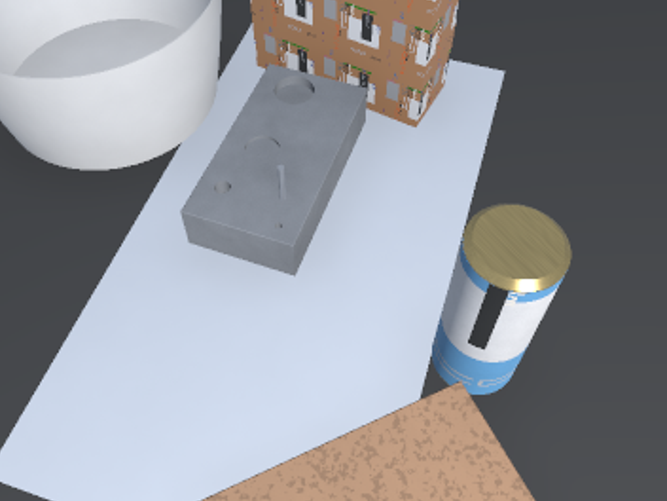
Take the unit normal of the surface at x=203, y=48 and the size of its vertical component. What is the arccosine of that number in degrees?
82°
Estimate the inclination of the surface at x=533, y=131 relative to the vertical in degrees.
90°
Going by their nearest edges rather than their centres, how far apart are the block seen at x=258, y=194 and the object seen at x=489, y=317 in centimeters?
10.5 centimeters
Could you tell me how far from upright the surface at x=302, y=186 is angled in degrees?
90°
